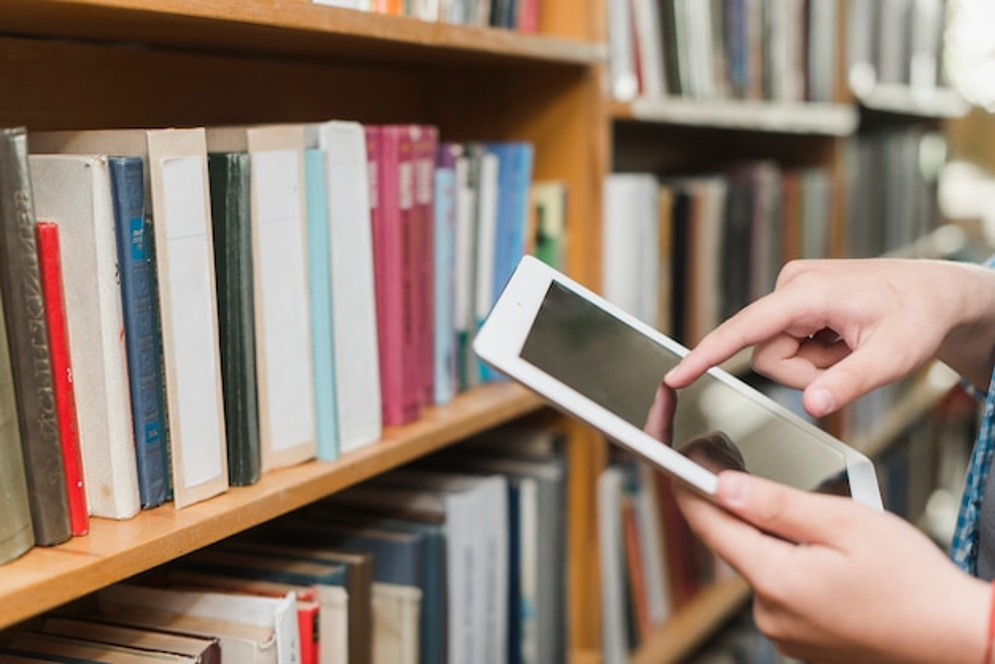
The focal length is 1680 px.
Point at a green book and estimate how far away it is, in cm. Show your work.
Location: (236, 312)
Edges: (229, 153), (245, 483)
Apparent size = √((245 - 229)² + (483 - 153)²) = 330 px
Real size ≈ 19.3 cm
Depth = focal length × real size / apparent size = 1680 × 19.3 / 330 = 98.3 cm
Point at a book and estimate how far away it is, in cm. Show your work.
Location: (175, 293)
Edges: (147, 131), (213, 493)
Apparent size = √((213 - 147)² + (493 - 131)²) = 368 px
Real size ≈ 20.7 cm
Depth = focal length × real size / apparent size = 1680 × 20.7 / 368 = 94.5 cm
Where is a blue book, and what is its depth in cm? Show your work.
Location: (140, 326)
Edges: (124, 158), (156, 504)
Apparent size = √((156 - 124)² + (504 - 158)²) = 347 px
Real size ≈ 19.1 cm
Depth = focal length × real size / apparent size = 1680 × 19.1 / 347 = 92.5 cm
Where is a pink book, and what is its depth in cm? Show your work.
Location: (394, 269)
Edges: (388, 126), (401, 421)
Apparent size = √((401 - 388)² + (421 - 126)²) = 295 px
Real size ≈ 19.8 cm
Depth = focal length × real size / apparent size = 1680 × 19.8 / 295 = 112.8 cm
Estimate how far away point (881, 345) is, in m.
0.93
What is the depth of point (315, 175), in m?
1.04
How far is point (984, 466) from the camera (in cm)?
103.8
